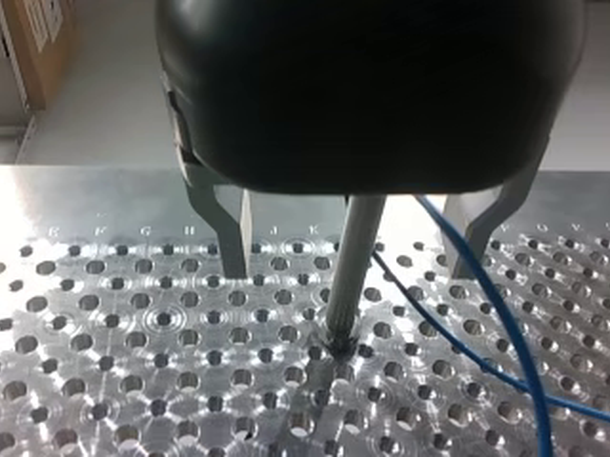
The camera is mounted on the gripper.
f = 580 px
From the lens, the surface at x=48, y=92 is about 150.3 centimeters away.
The surface at x=31, y=139 sits 140.4 centimeters from the camera.
The z-distance from the camera to the surface at x=256, y=198 is 29.6 centimeters.
The surface at x=386, y=223 appears at a camera distance of 29.2 centimeters.
The image puts the surface at x=313, y=214 at a depth of 29.2 centimeters.
Measured from the camera, the surface at x=60, y=212 is 27.5 centimeters away.
